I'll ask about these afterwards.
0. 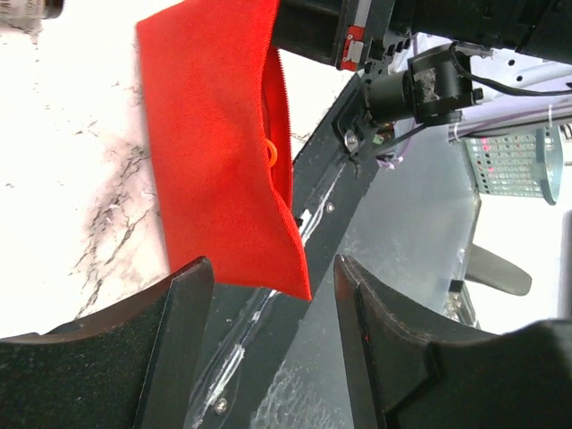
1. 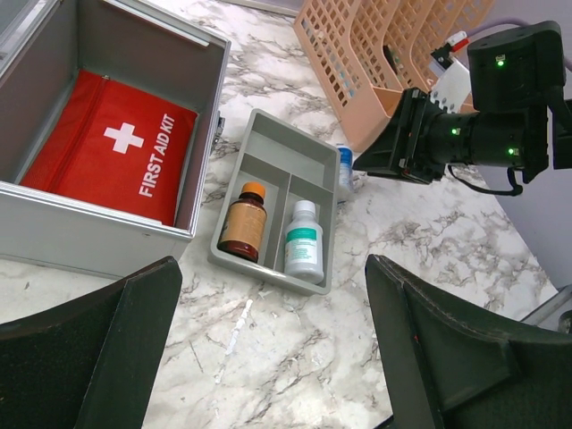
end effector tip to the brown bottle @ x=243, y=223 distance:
22.2 cm
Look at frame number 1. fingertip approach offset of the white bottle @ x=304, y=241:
15.4 cm
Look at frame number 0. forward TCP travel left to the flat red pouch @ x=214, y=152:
8.4 cm
